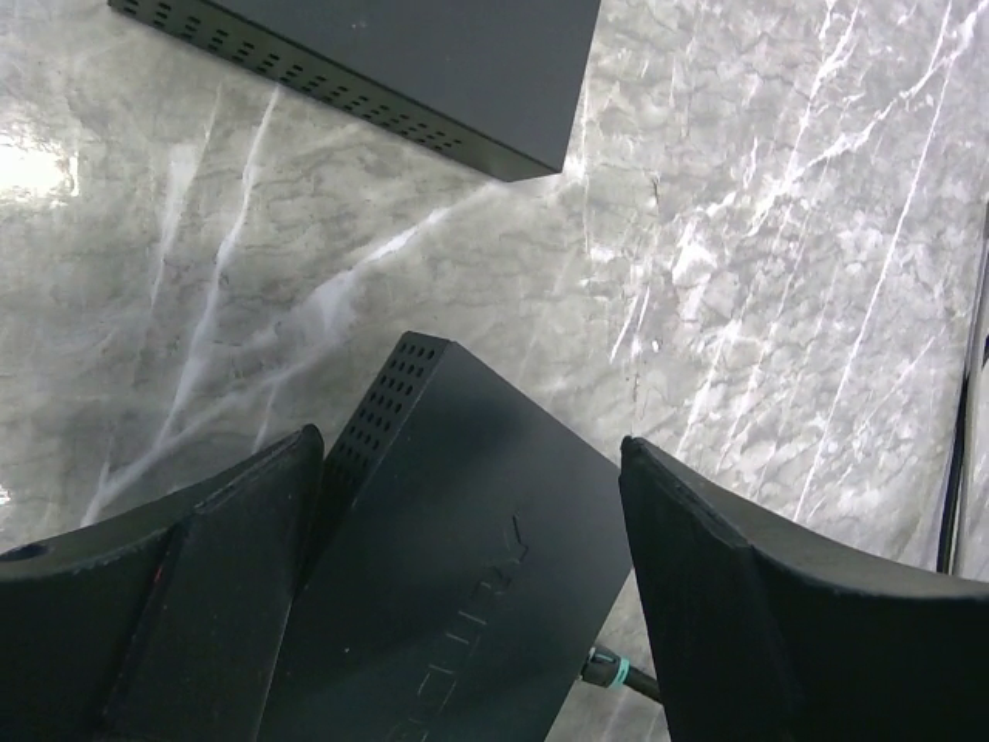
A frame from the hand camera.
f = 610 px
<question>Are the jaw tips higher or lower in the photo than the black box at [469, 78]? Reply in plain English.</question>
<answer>In the photo, the jaw tips appear lower than the black box at [469, 78].</answer>
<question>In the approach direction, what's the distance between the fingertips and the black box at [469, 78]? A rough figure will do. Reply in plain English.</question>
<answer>5 cm along the approach axis.</answer>
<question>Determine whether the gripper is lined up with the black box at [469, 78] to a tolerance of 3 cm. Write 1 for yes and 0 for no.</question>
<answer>0</answer>
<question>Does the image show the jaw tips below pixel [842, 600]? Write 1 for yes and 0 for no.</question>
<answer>0.</answer>
